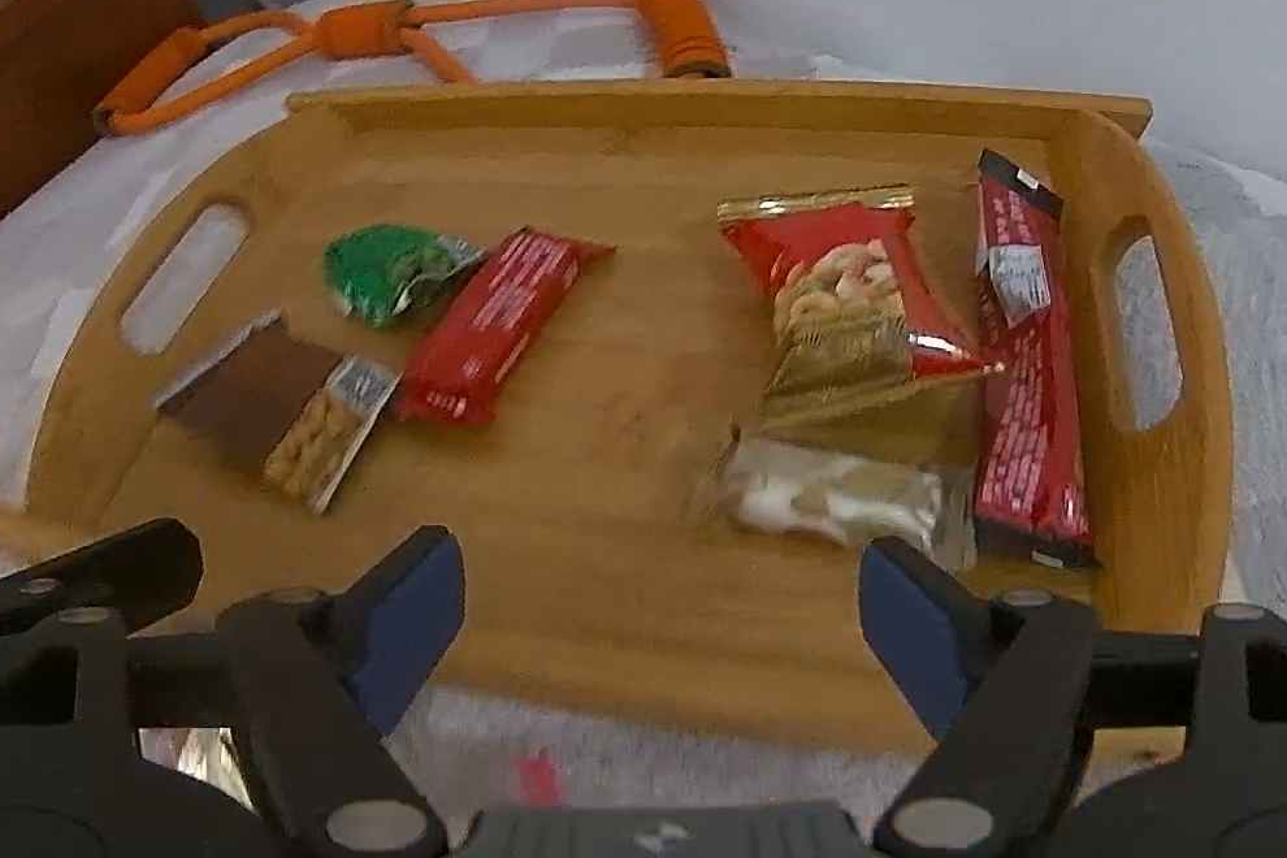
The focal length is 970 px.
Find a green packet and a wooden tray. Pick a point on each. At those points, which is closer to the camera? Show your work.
Green packet: at (384, 274), depth ≈ 30.8 cm
Wooden tray: at (607, 602), depth ≈ 23.7 cm
Compare the depths: 23.7 < 30.8
Answer: wooden tray
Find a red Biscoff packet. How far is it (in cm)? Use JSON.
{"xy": [455, 373], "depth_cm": 28.0}
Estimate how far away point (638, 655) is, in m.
0.204
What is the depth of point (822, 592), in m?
0.229
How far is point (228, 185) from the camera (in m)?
0.364
